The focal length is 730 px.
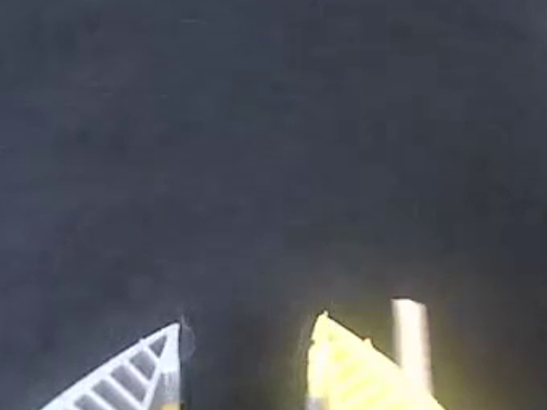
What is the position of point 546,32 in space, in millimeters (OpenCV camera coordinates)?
(66, -41, 180)

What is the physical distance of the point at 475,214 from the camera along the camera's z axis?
17.1cm

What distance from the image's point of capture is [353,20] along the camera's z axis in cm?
17.3

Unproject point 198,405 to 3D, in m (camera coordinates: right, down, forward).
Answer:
(-0.016, 0.042, 0.152)

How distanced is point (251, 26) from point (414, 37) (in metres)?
0.038

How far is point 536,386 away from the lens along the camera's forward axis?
0.168 m

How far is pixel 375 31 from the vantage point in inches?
6.81

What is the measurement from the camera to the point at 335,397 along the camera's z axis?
4.39 inches

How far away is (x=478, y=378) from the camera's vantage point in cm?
16.5

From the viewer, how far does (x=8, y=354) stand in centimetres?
14.7

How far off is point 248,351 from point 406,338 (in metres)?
0.036

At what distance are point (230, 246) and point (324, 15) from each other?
0.058 meters

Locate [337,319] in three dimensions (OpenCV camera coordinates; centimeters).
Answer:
(1.4, 2.5, 16.1)

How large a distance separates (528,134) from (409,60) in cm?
3.3

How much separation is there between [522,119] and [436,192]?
0.028m

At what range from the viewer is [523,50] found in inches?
7.03

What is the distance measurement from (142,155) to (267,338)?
0.048 meters

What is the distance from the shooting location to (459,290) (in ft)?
0.550
